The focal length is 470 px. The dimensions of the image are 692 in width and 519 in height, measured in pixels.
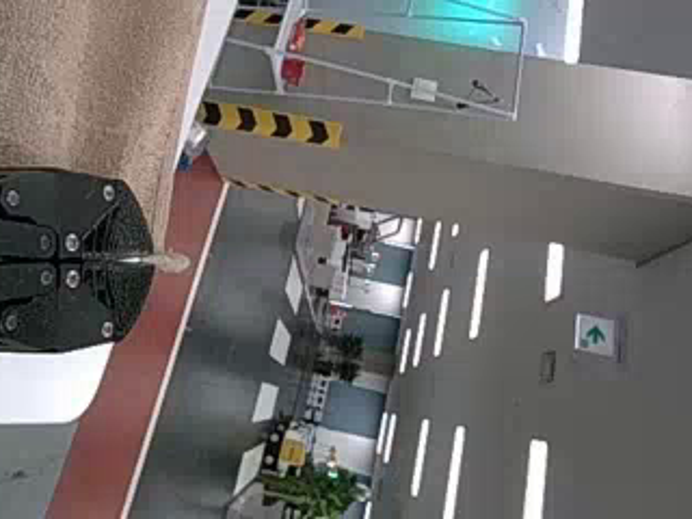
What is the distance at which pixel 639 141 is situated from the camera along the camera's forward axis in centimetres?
233.1

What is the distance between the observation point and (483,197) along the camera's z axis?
2634 mm

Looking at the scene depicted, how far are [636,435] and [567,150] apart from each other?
163.5 centimetres

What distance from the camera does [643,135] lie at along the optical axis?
7.682ft

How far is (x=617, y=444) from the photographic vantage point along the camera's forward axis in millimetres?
2849

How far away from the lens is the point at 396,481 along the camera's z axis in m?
9.88

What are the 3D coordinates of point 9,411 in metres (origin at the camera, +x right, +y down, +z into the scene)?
(-0.263, 0.120, 0.347)

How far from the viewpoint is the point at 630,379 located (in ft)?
9.38

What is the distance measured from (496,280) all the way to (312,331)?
7.75 metres

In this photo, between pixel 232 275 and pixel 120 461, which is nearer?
pixel 120 461

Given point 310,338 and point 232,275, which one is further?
point 310,338

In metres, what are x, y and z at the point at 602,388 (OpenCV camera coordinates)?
(1.640, 0.828, 3.130)

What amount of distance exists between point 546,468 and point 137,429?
9.691 feet

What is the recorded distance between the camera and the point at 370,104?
2.37 meters

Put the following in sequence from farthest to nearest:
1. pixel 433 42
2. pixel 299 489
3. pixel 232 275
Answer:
pixel 299 489 → pixel 232 275 → pixel 433 42

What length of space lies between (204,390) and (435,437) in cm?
481.3

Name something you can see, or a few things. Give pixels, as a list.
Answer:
- towel (50, 87)

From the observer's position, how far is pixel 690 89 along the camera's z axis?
2.42 meters
